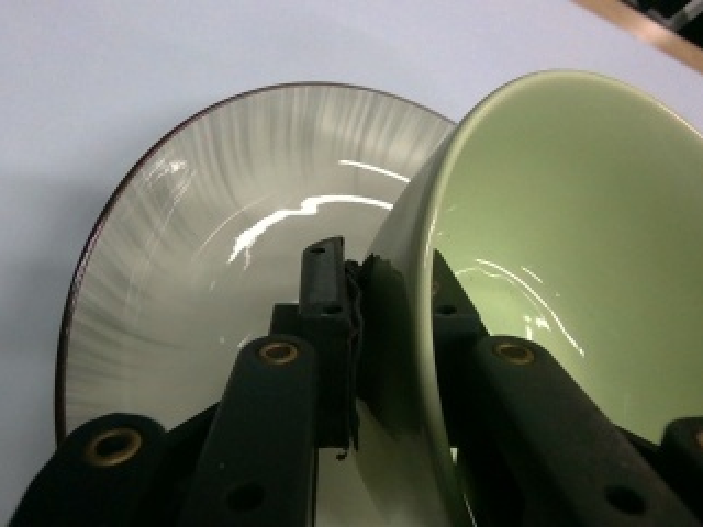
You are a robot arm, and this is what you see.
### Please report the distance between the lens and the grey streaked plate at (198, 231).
~132 mm

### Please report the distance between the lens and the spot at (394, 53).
~230 mm

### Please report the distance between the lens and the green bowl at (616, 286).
~176 mm

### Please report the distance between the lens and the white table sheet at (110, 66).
~154 mm

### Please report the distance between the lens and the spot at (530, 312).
~182 mm

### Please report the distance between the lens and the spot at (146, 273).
~116 mm

